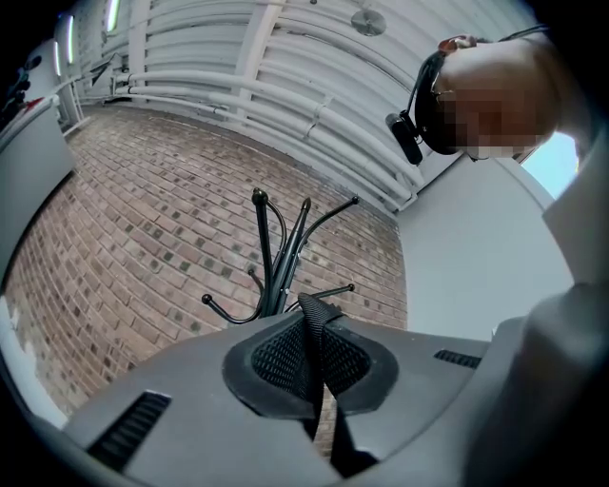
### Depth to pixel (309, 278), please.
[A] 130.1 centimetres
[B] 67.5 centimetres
B

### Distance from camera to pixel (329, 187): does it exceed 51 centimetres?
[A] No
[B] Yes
B

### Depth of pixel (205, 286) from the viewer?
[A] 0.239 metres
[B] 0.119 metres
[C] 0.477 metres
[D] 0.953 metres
C

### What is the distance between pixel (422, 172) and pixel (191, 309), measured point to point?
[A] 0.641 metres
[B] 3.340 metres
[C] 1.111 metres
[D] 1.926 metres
D

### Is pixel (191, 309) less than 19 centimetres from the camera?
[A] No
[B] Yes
A

